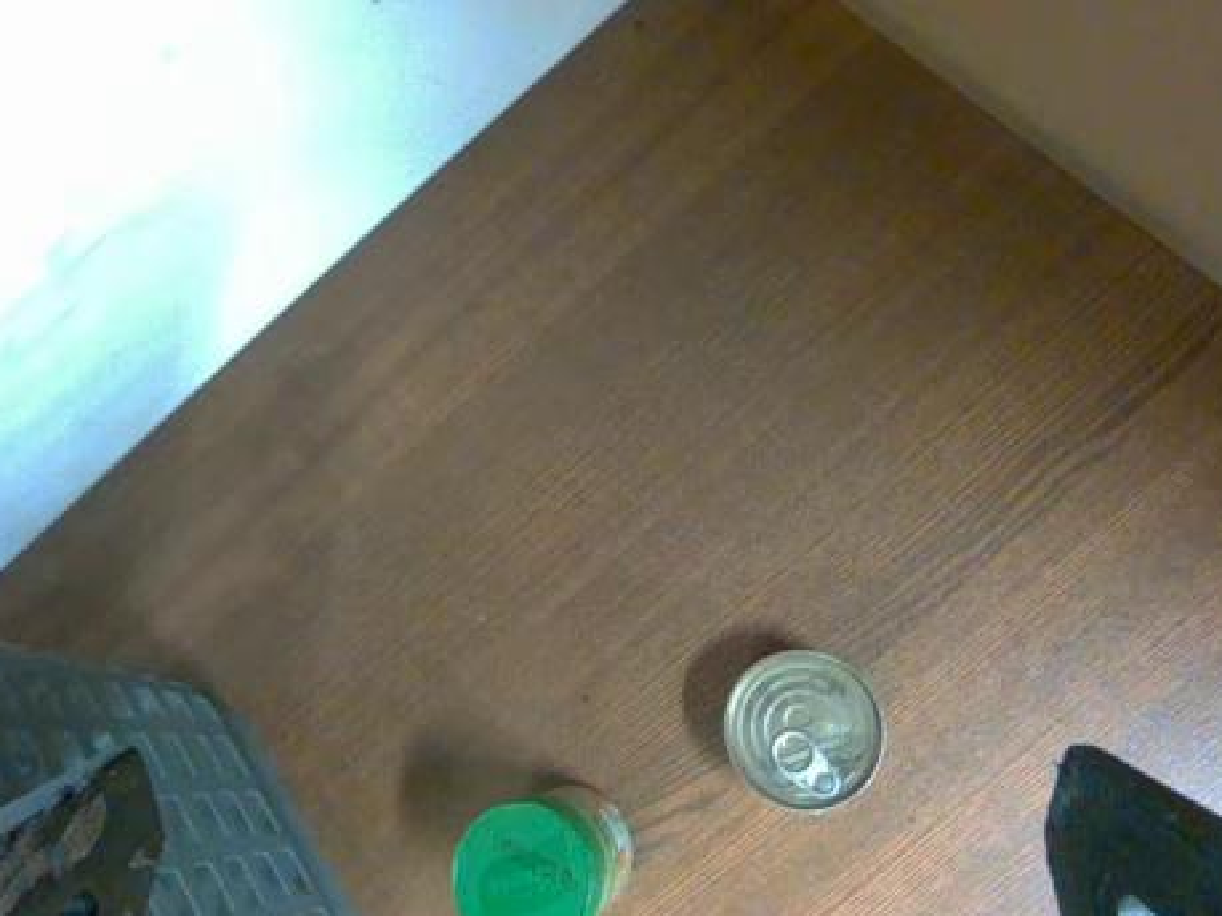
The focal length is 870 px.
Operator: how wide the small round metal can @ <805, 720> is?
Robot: 74 millimetres.
